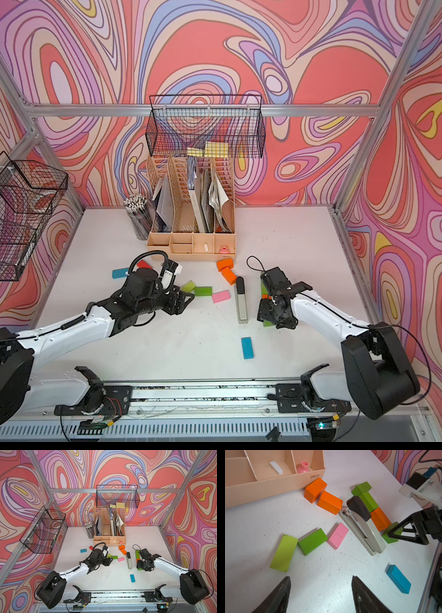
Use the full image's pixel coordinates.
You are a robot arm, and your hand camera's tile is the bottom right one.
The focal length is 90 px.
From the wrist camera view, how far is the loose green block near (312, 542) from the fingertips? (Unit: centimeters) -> From the fingertips, the distance to the loose green block near (312, 542) comes to 9.8 cm.
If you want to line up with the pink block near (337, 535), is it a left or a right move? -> Aligning the TCP with the pink block near (337, 535) requires a shift to the right.
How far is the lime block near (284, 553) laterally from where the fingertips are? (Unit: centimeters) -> The lateral shift required before the jaws line up with the lime block near (284, 553) is 6.5 cm to the left.
